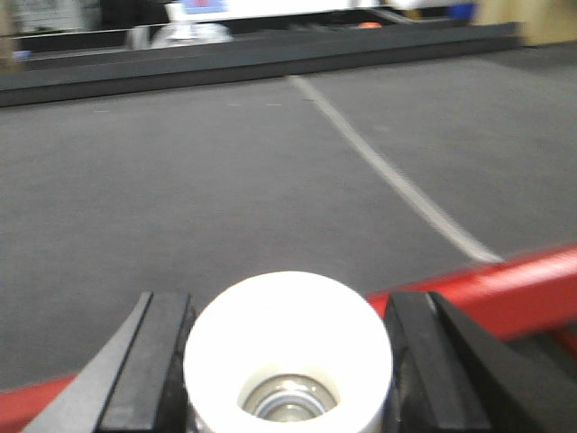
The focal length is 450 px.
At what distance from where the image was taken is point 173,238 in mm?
622

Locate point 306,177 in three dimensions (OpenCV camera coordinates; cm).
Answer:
(3.0, -4.2, 74.0)

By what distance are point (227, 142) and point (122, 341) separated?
836 millimetres

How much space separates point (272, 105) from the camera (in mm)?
1093

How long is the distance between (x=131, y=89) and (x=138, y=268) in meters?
0.80

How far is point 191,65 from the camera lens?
1.22 m

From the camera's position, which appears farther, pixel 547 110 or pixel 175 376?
pixel 547 110

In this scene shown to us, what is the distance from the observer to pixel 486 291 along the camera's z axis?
48.5cm

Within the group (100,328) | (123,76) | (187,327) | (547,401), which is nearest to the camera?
(547,401)

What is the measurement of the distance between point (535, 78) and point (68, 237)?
1044 mm

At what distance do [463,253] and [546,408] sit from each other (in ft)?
1.70

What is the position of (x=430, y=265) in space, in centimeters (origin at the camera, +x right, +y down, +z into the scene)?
(16.9, 7.5, 53.1)

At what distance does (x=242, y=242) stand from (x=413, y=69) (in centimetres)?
89.2

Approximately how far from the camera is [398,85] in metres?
1.15

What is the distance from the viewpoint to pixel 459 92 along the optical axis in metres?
1.03

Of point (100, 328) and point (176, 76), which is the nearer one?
point (100, 328)

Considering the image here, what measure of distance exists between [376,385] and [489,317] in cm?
45.1

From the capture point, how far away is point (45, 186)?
0.78 meters

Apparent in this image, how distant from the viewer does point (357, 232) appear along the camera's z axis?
2.008ft

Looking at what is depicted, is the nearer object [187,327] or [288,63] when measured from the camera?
[187,327]

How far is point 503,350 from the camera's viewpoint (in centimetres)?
8.5

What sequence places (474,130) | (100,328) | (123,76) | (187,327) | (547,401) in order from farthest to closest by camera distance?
(123,76) → (474,130) → (100,328) → (187,327) → (547,401)

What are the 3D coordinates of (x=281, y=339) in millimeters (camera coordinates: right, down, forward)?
(-2, 35, 114)
